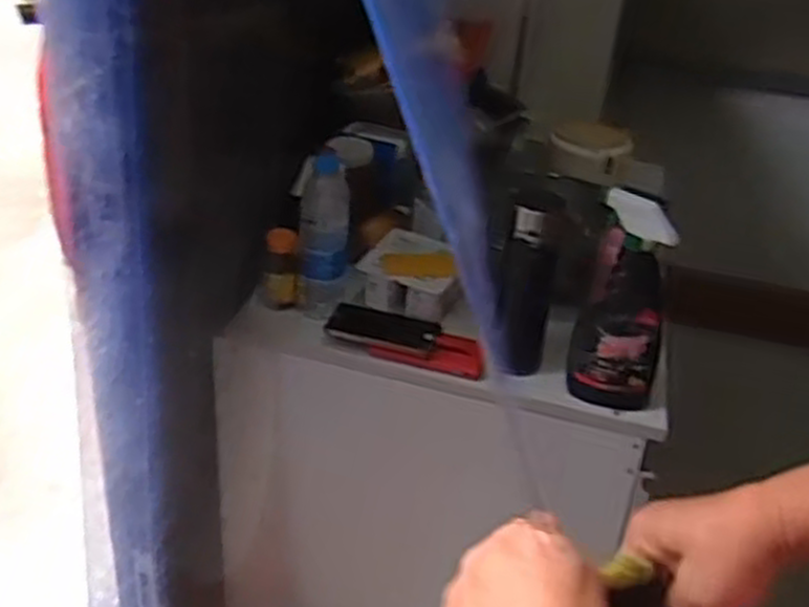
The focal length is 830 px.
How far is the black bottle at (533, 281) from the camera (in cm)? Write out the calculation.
Opposite edges: (539, 188), (516, 375)
Physical size: about 22.2 cm
Apparent size = sqrt((539 - 516)^2 + (375 - 188)^2) = 188 px
Depth = focal length * physical size / apparent size = 830 * 22.2 / 188 = 98.0 cm
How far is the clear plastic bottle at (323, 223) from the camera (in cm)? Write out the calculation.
Opposite edges: (327, 148), (321, 319)
Physical size: about 22.2 cm
Apparent size = sqrt((327 - 321)^2 + (319 - 148)^2) = 171 px
Depth = focal length * physical size / apparent size = 830 * 22.2 / 171 = 107.8 cm
